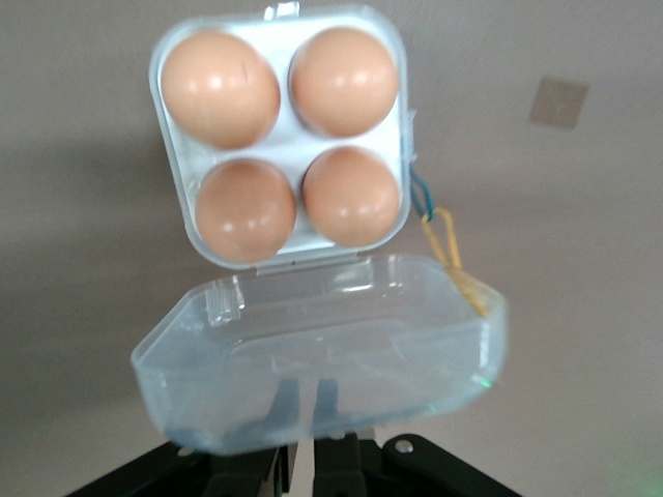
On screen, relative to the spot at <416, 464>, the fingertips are higher.
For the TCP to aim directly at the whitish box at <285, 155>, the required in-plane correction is 1 cm to the left and 10 cm up.
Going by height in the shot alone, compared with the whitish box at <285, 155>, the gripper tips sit lower.
